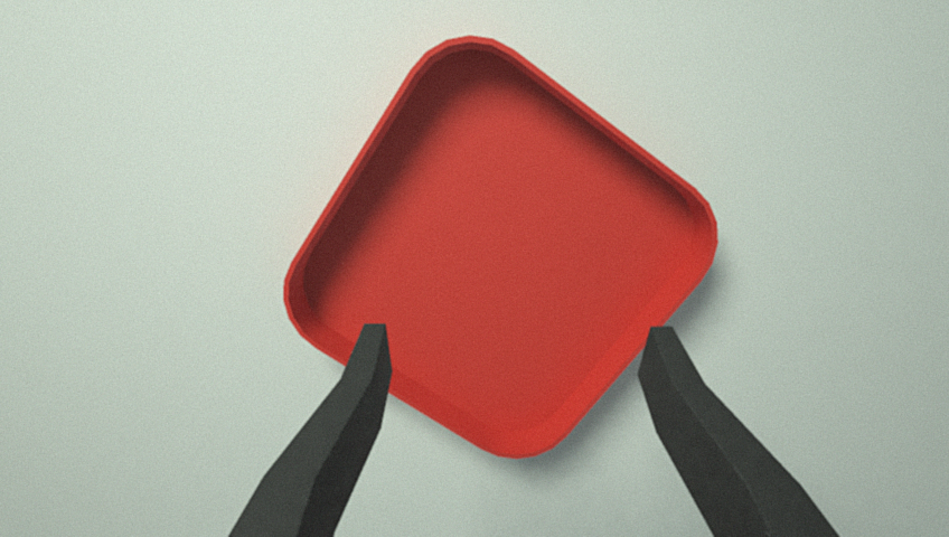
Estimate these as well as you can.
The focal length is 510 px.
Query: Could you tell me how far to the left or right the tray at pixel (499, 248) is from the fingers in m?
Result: Should be 0.002 metres to the left.
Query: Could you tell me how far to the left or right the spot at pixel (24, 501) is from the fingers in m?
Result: About 0.274 metres to the left, I think.
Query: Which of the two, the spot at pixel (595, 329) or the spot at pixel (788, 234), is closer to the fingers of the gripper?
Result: Nearer: the spot at pixel (595, 329)
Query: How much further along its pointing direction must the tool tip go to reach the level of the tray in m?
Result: Roughly 0.096 metres ahead of the tips.
